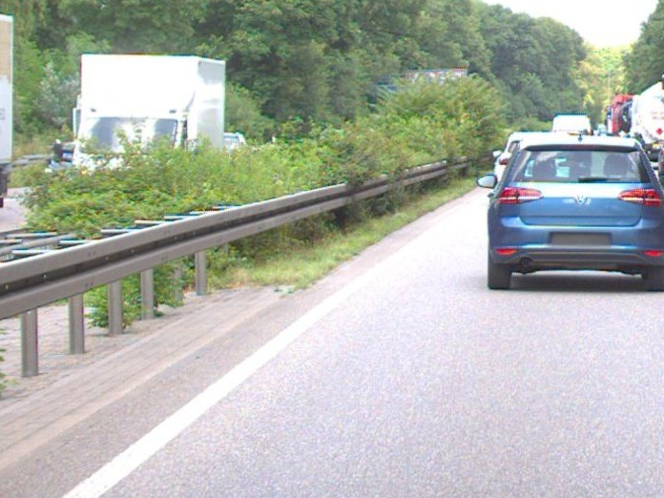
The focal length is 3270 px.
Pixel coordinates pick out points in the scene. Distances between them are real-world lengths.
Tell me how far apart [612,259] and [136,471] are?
15.1 meters

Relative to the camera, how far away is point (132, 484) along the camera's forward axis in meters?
14.0

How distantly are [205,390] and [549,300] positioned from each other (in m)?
9.86

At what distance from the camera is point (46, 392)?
19.3 metres

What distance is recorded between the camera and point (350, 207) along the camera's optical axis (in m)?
41.2

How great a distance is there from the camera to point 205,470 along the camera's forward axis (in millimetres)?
14500

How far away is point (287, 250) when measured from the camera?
112ft

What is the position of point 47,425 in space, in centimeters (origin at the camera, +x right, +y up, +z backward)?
(-146, -90, -1704)

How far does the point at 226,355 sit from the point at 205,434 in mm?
5453

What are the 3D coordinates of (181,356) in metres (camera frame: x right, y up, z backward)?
(-0.99, -0.70, -21.72)

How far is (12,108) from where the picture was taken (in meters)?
62.2

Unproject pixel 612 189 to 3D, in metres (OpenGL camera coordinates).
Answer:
(2.50, 0.53, -29.15)

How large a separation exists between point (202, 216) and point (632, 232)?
381 cm

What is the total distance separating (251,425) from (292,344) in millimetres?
5702

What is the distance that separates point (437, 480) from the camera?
1422 centimetres

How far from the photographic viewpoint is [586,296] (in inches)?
1148

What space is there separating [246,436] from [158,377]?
3787 millimetres

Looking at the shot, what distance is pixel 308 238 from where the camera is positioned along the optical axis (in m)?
35.7
